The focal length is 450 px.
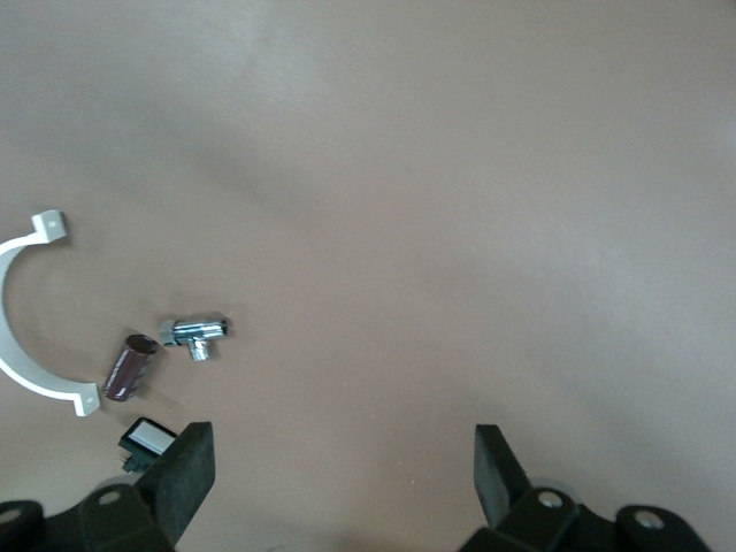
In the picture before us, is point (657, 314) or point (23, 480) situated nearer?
point (657, 314)

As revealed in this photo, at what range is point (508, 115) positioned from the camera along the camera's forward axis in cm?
36.6

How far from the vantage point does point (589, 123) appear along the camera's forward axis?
0.364m

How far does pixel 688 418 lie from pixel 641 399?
50mm

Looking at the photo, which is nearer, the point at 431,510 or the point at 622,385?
the point at 622,385

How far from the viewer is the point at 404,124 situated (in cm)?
37.2

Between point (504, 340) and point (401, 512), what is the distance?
215 mm

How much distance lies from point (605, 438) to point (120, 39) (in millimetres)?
568

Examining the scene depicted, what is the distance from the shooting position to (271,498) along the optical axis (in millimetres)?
470

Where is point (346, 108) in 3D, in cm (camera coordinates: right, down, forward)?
(-2.1, -14.4, 37.2)

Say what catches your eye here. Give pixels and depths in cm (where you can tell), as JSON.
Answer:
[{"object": "white half-ring clamp", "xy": [21, 363]}, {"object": "brown cylinder", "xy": [129, 367], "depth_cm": 41.5}, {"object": "metal fitting", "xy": [197, 334], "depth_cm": 40.9}]

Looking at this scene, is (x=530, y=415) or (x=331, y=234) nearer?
(x=331, y=234)

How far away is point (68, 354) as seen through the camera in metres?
0.443

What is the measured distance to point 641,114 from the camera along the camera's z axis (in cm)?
36.0

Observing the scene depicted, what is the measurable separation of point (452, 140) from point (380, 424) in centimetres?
27.6

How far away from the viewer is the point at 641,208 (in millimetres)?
378

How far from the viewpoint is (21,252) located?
0.419m

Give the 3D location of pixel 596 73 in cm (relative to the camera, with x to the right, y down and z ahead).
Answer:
(18.0, -16.7, 35.4)
